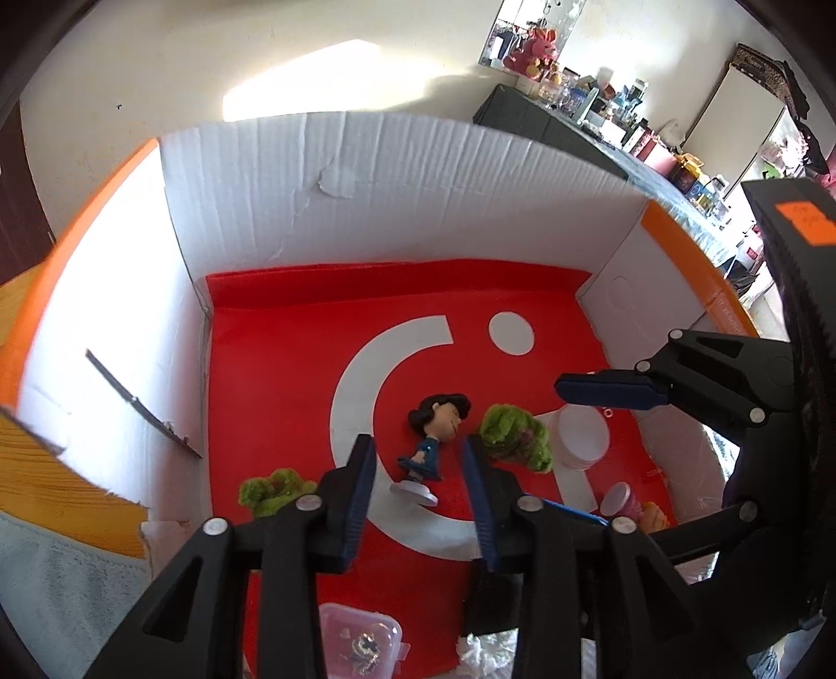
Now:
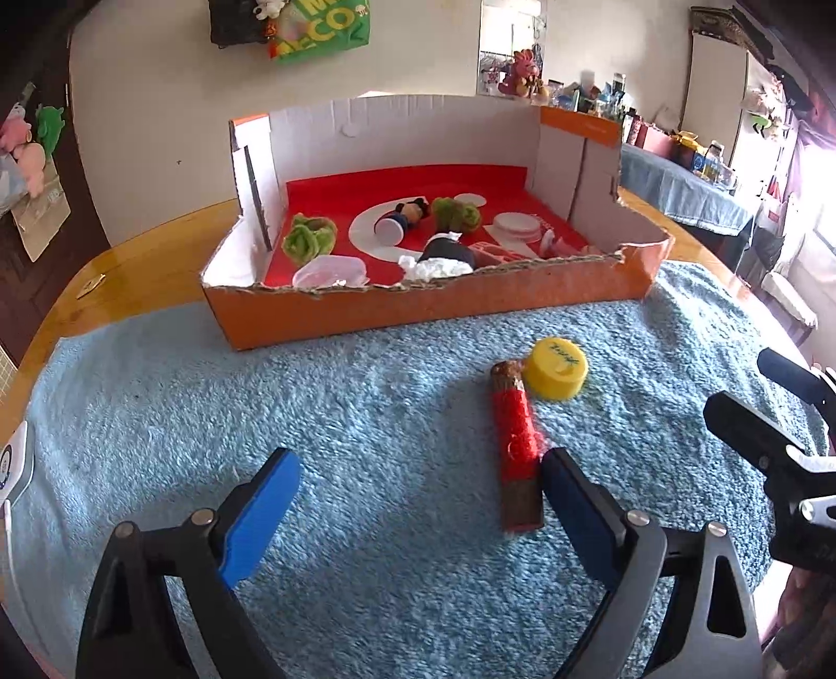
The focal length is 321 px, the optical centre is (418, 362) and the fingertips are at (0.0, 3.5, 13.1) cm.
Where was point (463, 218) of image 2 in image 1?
[531, 461]
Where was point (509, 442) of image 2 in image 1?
out of view
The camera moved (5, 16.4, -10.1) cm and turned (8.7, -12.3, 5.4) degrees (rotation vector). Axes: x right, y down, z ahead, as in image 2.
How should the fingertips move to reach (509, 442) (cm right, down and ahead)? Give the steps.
In image 1: out of view, so can't triangulate
Depth by eye ≈ 11.4 cm
Right of the camera ≈ 3.4 cm
Down from the camera ≈ 3.0 cm
Offset = (right, down, depth) - fingertips = (3.4, 3.0, 11.4) - (0.0, 3.5, 13.1) = (3.4, -0.5, -1.7) cm
Between the fingers? maybe
